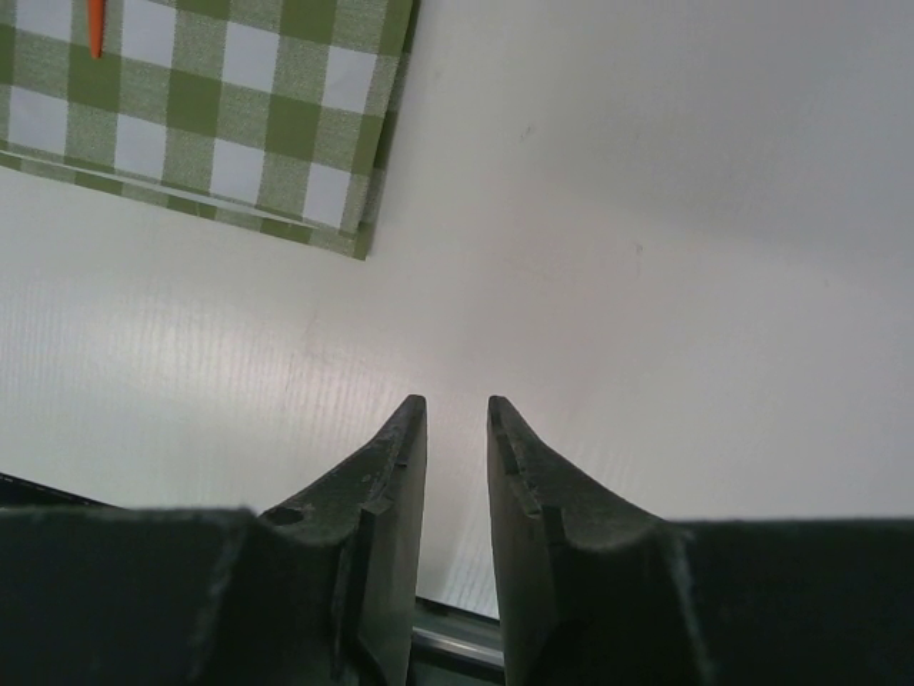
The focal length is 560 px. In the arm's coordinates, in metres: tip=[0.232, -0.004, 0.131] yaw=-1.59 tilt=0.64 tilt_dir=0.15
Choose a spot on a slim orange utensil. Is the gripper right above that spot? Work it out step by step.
Slim orange utensil: pixel (93, 25)
Where the gripper would land: (487, 311)
Gap right in the picture ~ -0.179 m
Gap up in the picture ~ 0.128 m
Picture right, in the arm's axes = (cos(yaw), sin(yaw)) = (cos(-1.59), sin(-1.59)) = (-0.019, -1.000)
Picture up, in the arm's axes = (-sin(yaw), cos(yaw)) = (1.000, -0.019)
Move = gap right * picture right + gap up * picture up = -0.179 * (-0.019, -1.000) + 0.128 * (1.000, -0.019) = (0.131, 0.177) m
Goal = tip + move = (0.232, -0.004) + (0.131, 0.177) = (0.363, 0.173) m
Length of the move = sqrt(0.131**2 + 0.177**2) = 0.220 m
Lined up (within 0.02 m)? 0.220 >= 0.02, so no
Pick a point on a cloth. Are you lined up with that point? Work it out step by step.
Cloth: pixel (239, 113)
Where the gripper would land: (487, 311)
Gap right in the picture ~ -0.115 m
Gap up in the picture ~ 0.090 m
Picture right, in the arm's axes = (cos(yaw), sin(yaw)) = (cos(-1.59), sin(-1.59)) = (-0.019, -1.000)
Picture up, in the arm's axes = (-sin(yaw), cos(yaw)) = (1.000, -0.019)
Move = gap right * picture right + gap up * picture up = -0.115 * (-0.019, -1.000) + 0.090 * (1.000, -0.019) = (0.092, 0.113) m
Goal = tip + move = (0.232, -0.004) + (0.092, 0.113) = (0.324, 0.109) m
Length of the move = sqrt(0.092**2 + 0.113**2) = 0.146 m
Lined up (within 0.02 m)? 0.146 >= 0.02, so no
